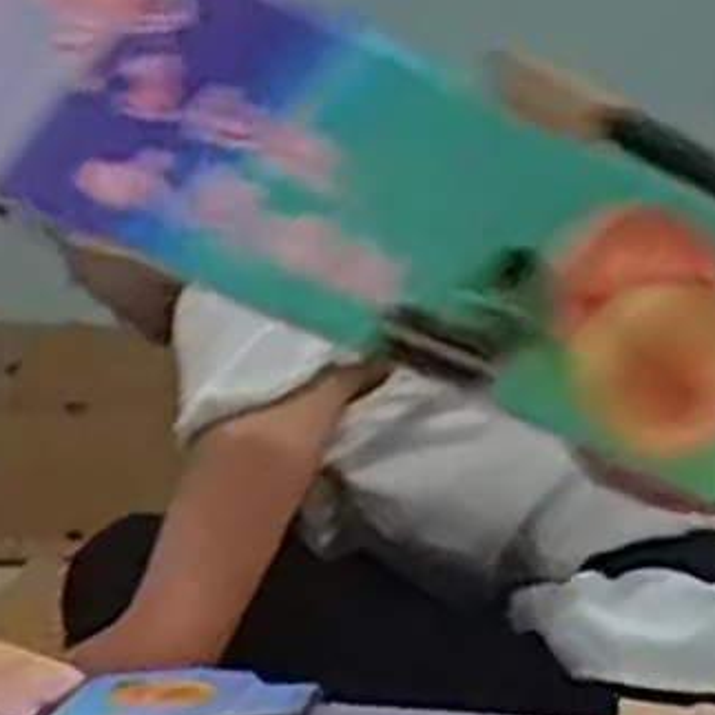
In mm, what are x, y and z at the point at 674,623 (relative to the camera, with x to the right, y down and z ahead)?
(196, 164, 948)

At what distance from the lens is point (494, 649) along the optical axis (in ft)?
3.517

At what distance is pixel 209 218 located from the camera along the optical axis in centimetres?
47.6

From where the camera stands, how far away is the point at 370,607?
1.092 meters

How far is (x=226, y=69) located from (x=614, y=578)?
59.5cm

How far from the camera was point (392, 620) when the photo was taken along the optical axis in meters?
1.091

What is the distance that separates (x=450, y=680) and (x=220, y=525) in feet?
0.792

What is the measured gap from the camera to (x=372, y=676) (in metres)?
1.117

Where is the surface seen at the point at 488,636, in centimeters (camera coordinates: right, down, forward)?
(9.1, 19.5, 107.2)

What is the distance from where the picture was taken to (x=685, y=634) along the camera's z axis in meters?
0.944

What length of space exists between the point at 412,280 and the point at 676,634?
52.2 centimetres

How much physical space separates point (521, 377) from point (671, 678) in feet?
1.528

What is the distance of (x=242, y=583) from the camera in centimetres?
96.3

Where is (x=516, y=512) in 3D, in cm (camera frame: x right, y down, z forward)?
(10.4, 10.2, 101.2)

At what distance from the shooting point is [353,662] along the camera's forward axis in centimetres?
111.6

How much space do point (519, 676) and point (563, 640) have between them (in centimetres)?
14.8

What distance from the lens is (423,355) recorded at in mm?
502
